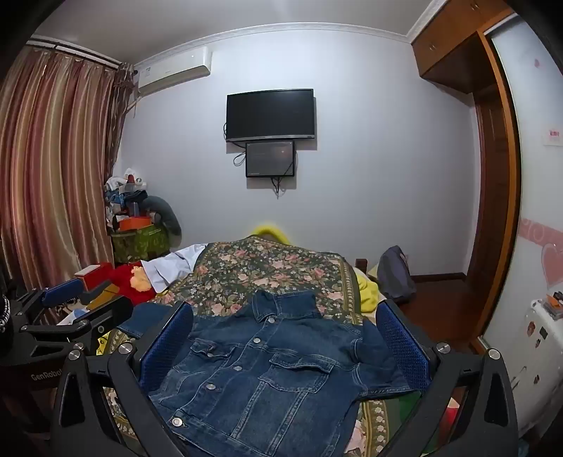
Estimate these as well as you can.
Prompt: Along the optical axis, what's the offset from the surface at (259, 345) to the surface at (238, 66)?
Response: I'd say 104 cm.

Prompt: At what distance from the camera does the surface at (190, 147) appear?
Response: It's 174 cm away.

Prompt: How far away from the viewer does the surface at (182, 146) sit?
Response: About 174 cm.

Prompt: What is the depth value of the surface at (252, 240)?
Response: Close to 114 cm.

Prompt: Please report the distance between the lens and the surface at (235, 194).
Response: It's about 182 cm away.

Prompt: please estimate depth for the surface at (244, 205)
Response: Close to 184 cm.

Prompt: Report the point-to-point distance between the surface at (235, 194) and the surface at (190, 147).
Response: approx 64 cm

